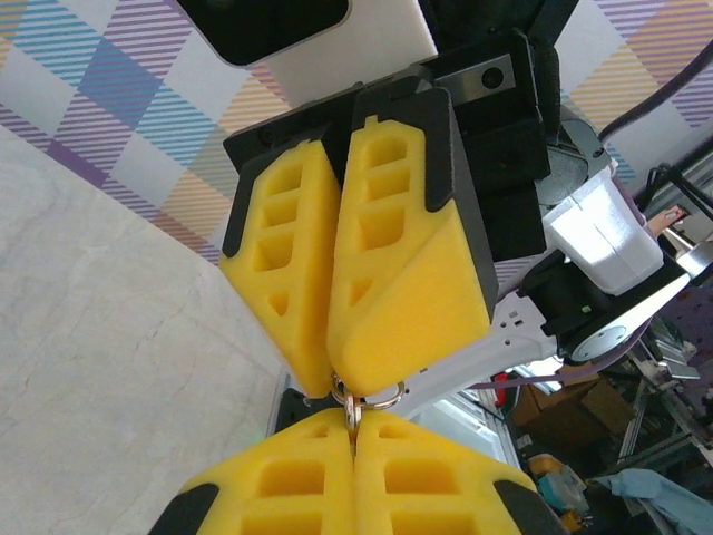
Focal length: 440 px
| the surface at column 117, row 483 z distance from camera | 0.384m |
| depth at the surface at column 334, row 190 | 0.115m |
| the surface at column 446, row 445 z-depth | 0.073m |
| point-to-point distance the surface at column 117, row 483–the surface at column 370, row 192 | 0.411m |
| the surface at column 381, row 216 distance to camera | 0.092m |
| shallower of the surface at column 27, row 114 and the surface at column 321, row 416 | The surface at column 321, row 416 |
| Euclidean distance the surface at column 446, row 445 to the surface at column 334, row 190 | 0.068m |
